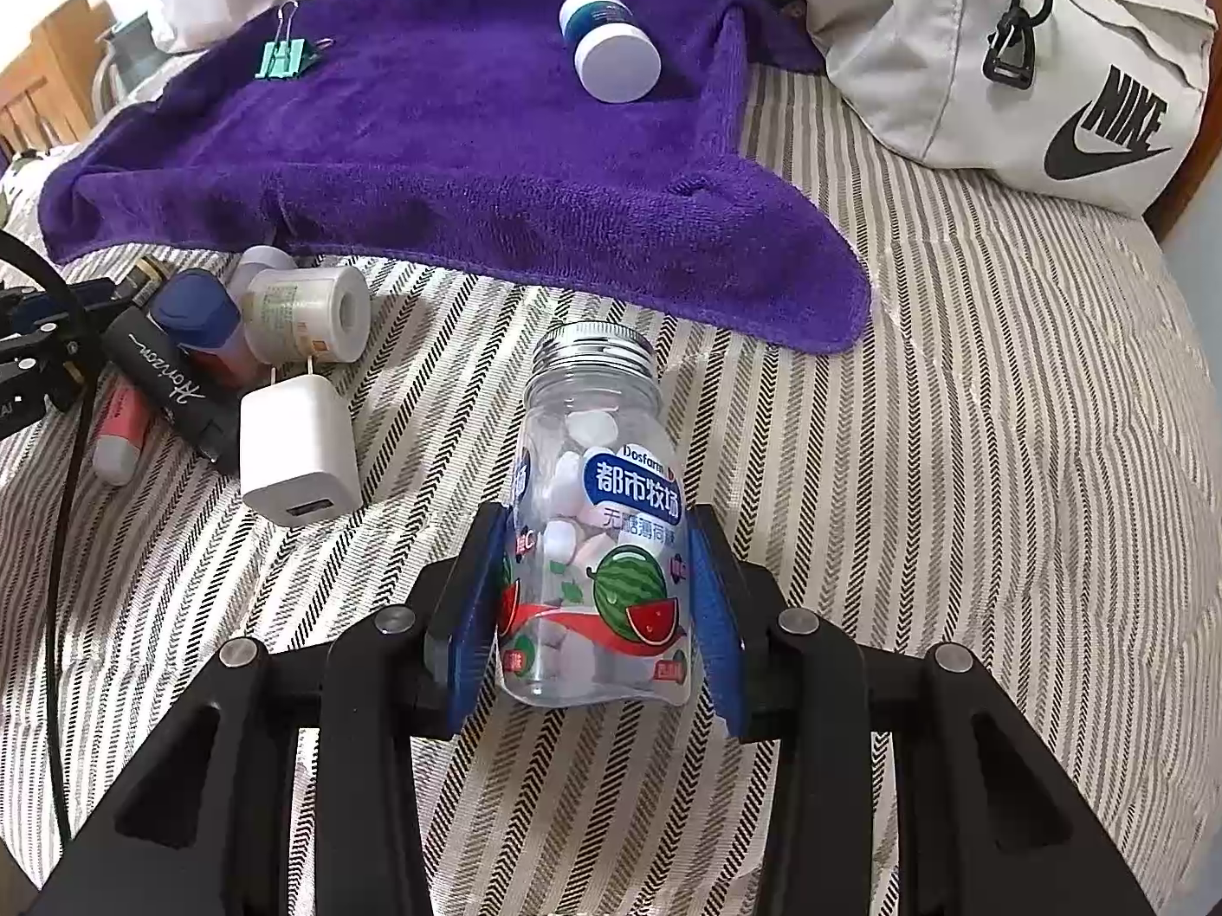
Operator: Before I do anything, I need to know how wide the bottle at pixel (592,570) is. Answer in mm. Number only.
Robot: 34
